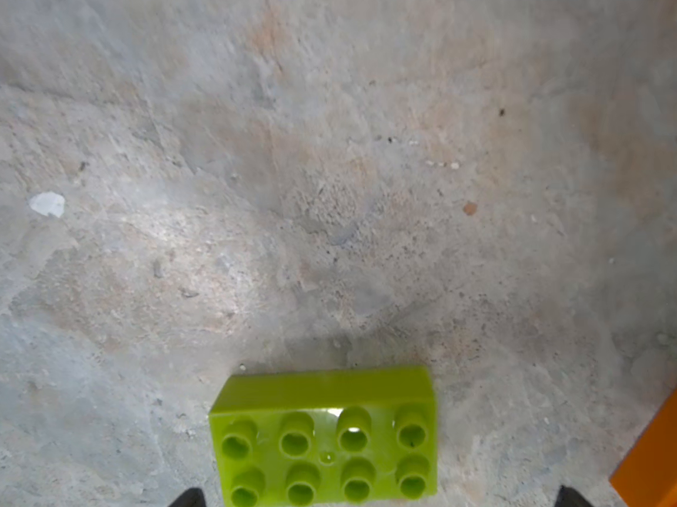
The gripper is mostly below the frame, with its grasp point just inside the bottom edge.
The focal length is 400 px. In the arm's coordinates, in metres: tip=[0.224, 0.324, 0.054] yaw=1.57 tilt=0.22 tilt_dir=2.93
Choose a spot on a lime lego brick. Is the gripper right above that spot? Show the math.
Lime lego brick: at (318, 436)
Spot straight below the gripper: (374, 446)
Error right in the image: about -0.016 m
Error up in the image: about 0.003 m
Image right, in the arm's axes = (cos(yaw), sin(yaw)) = (cos(1.57), sin(1.57)) = (0.001, 1.000)
Image up, in the arm's axes = (-sin(yaw), cos(yaw)) = (-1.000, 0.001)
Move = error right * image right + error up * image up = -0.016 * (0.001, 1.000) + 0.003 * (-1.000, 0.001) = (-0.003, -0.016) m
Goal = tip + move = (0.224, 0.324) + (-0.003, -0.016) = (0.221, 0.308) m
Length of the move = sqrt((-0.003)^2 + (-0.016)^2) = 0.016 m
Lined up (within 0.02 m)? 0.016 < 0.02, so yes
